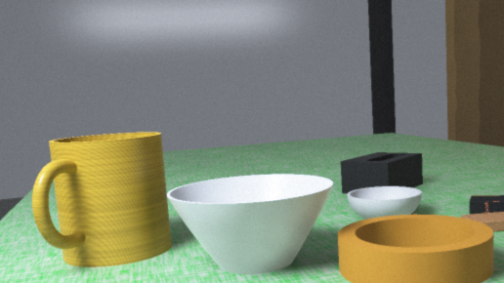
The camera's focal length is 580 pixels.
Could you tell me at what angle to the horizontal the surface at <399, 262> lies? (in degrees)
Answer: 90
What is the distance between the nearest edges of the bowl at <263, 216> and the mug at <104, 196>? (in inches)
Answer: 1.1
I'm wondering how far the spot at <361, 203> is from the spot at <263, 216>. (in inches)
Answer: 6.8
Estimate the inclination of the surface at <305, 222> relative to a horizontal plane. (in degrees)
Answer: 60
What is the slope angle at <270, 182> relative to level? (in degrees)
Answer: 66
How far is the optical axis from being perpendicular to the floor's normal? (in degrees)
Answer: 5
